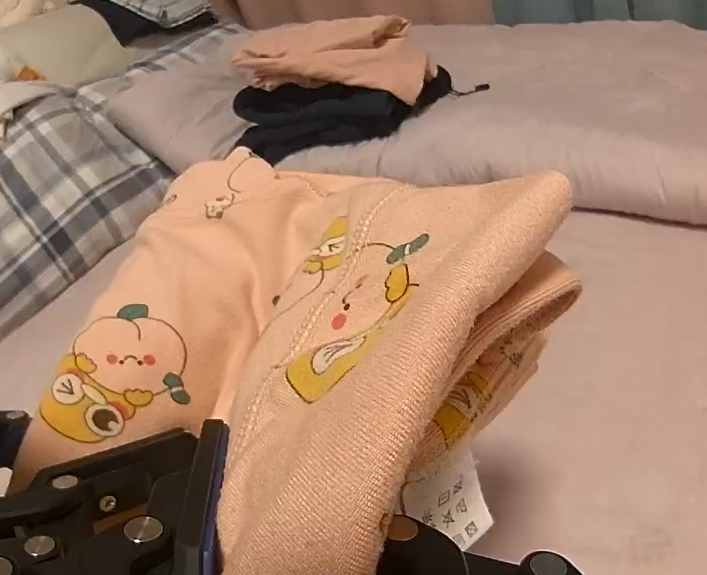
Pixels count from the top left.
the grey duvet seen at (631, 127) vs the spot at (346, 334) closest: The spot at (346, 334).
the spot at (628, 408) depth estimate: 27.7 centimeters.
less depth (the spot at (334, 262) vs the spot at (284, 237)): The spot at (334, 262).
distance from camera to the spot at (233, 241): 14.9 centimeters.
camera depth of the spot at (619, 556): 20.2 centimeters.
